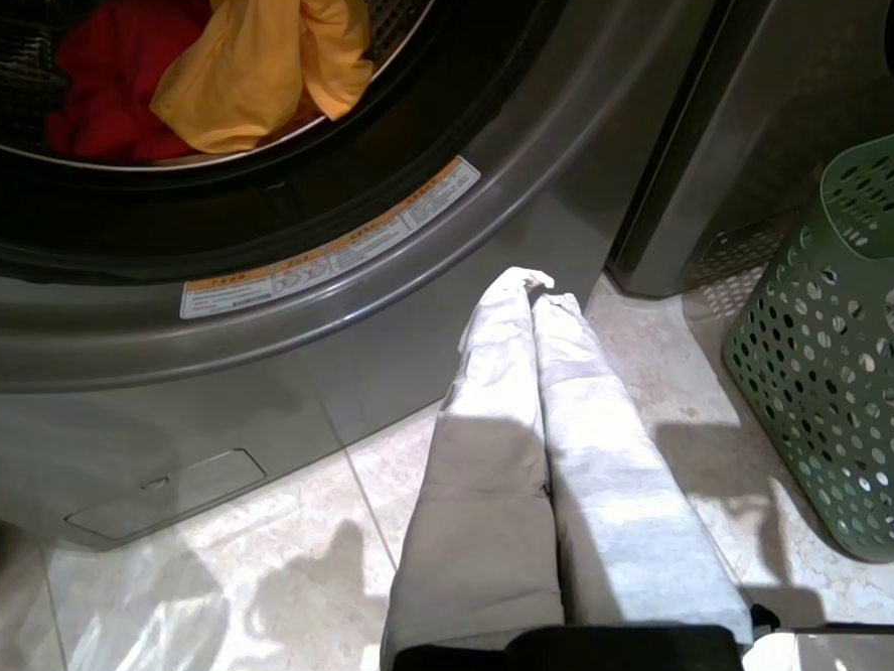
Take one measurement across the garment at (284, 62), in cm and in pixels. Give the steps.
Actual span ≈ 12.7 cm
Opposite edges: (174, 62), (370, 62)
Span in pixels = 370 − 174 = 196 px
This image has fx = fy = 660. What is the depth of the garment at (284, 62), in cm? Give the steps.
Distance = focal length × actual span / span in pixels = 660 × 12.7 / 196 = 42.8 cm
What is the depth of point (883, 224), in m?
0.679
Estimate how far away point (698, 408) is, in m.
0.754
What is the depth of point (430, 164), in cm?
45.2
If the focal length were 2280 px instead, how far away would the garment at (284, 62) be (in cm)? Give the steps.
Distance = focal length × actual span / span in pixels = 2280 × 12.7 / 196 = 147.7 cm
